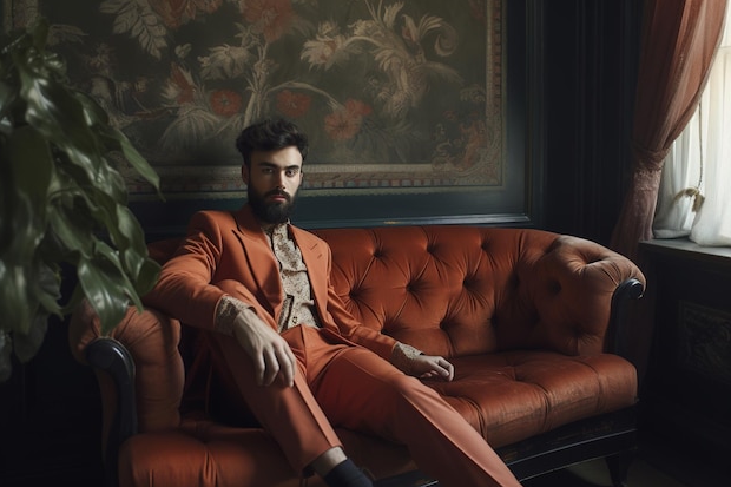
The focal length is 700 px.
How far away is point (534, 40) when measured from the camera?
8.90 feet

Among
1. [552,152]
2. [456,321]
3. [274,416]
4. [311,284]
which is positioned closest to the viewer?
[274,416]

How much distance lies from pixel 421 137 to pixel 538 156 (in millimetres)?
521

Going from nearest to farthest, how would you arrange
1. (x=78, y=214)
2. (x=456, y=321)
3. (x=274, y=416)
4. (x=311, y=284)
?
(x=78, y=214) → (x=274, y=416) → (x=311, y=284) → (x=456, y=321)

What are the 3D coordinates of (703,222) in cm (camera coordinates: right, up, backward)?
(114, 7, -236)

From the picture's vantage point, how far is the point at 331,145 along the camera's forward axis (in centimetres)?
243

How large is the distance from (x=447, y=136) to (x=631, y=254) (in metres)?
0.78

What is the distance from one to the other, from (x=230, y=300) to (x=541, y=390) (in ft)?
2.81

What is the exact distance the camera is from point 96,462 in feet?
7.08

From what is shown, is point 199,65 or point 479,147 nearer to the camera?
point 199,65

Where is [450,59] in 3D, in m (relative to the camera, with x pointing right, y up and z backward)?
(0.32, 0.68, -2.58)

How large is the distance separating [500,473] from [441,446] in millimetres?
138

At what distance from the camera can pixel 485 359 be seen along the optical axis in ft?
7.18

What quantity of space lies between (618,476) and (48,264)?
1733 mm

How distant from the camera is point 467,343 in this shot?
89.2 inches

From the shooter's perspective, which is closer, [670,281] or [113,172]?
[113,172]

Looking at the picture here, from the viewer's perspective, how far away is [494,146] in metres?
2.68

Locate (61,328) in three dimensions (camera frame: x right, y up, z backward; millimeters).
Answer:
(-917, -256, -2105)

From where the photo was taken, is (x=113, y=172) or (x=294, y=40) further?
(x=294, y=40)

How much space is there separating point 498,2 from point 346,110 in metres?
0.75

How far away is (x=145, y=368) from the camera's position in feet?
5.07

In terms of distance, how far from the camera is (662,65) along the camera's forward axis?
2.36 meters

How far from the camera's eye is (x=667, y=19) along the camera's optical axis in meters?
2.34
